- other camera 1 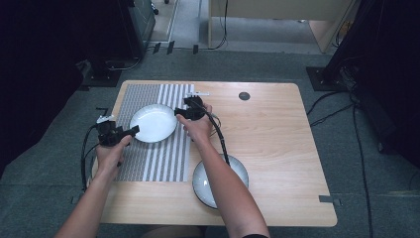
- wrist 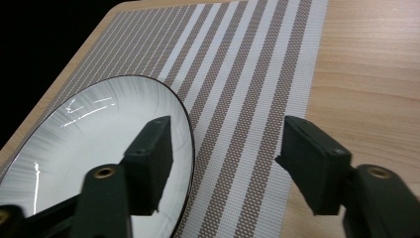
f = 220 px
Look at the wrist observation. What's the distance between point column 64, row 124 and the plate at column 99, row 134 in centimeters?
Roughly 3.8 centimeters
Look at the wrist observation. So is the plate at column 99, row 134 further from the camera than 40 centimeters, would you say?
Nope
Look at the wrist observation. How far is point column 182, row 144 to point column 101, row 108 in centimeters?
Roughly 10.4 centimeters
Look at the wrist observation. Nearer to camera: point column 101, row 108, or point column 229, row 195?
Point column 229, row 195
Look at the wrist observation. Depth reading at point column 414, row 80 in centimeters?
Roughly 14.6 centimeters
